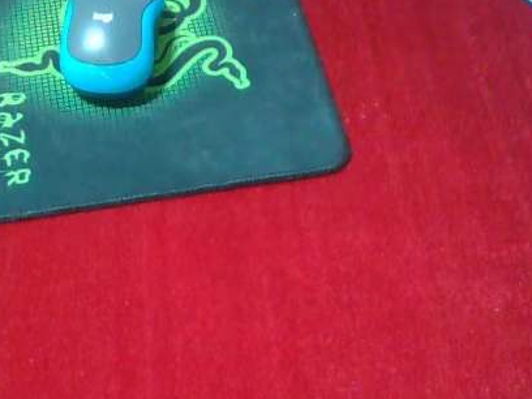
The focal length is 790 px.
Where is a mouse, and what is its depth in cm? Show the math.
Position in the image: (110, 30)
Opposite edges: (60, 45), (155, 45)
Apparent size = 155 - 60 = 95 px
Actual size ≈ 5.4 cm
Depth = focal length × actual size / apparent size = 790 × 5.4 / 95 = 44.9 cm
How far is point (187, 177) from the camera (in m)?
0.441
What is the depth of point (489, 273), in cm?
41.4
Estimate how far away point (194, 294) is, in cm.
40.6
